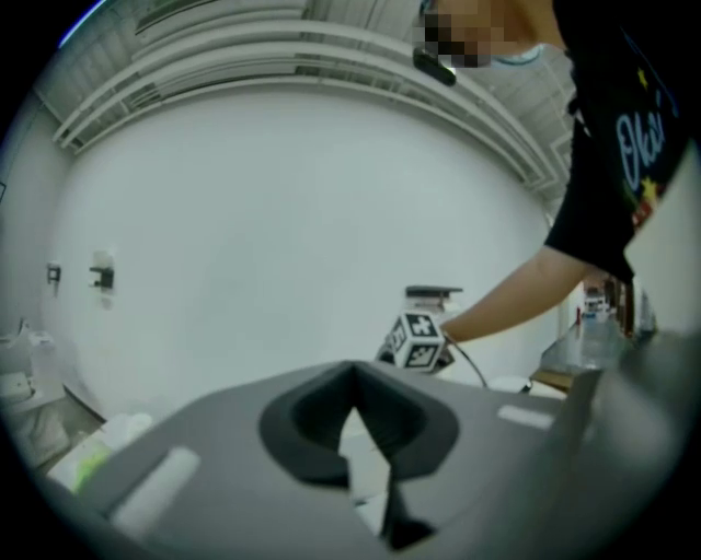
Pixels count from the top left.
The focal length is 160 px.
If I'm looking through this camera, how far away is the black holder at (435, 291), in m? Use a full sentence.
The black holder at (435, 291) appears at a camera distance of 0.711 meters.
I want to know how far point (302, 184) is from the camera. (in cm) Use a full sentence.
Measured from the camera, point (302, 184) is 67.5 centimeters away.
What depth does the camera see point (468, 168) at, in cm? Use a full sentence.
In camera coordinates, point (468, 168) has a depth of 104.9 centimeters.
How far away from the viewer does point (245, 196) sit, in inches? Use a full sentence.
Point (245, 196) appears at a camera distance of 23.8 inches.
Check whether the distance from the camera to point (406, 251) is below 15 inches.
No.
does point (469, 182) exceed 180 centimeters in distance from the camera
No.
